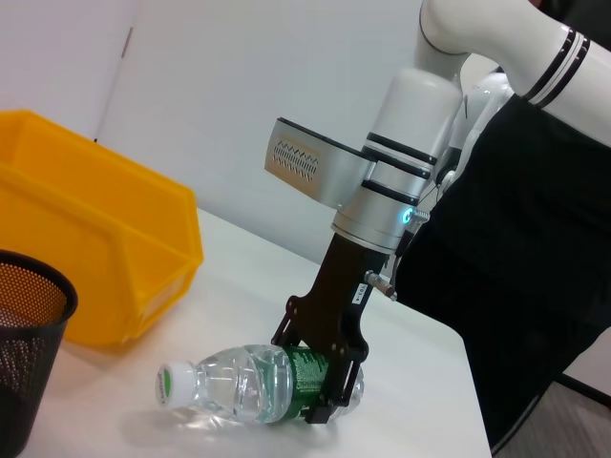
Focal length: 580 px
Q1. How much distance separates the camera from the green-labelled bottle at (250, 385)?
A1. 17.4 in

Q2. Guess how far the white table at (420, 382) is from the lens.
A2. 25.5 in

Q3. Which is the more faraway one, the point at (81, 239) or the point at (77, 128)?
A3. The point at (77, 128)

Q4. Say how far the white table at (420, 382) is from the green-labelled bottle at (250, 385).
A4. 10.7 in

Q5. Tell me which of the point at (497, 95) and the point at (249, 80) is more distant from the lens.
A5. The point at (497, 95)

